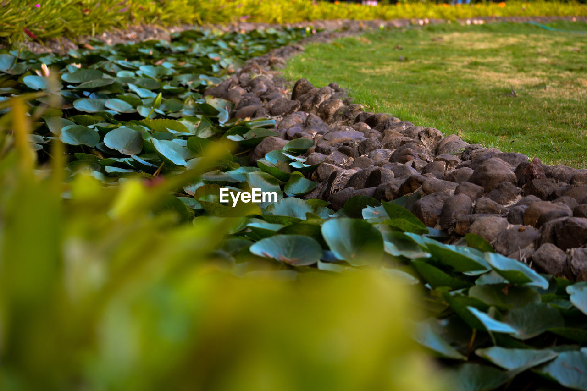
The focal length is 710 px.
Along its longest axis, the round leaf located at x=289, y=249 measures 0.16 m.
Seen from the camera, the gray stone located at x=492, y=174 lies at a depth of 2.23 m.
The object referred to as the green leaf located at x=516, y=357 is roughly 0.16 m long.
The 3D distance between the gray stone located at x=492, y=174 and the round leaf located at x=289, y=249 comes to 0.91 m.
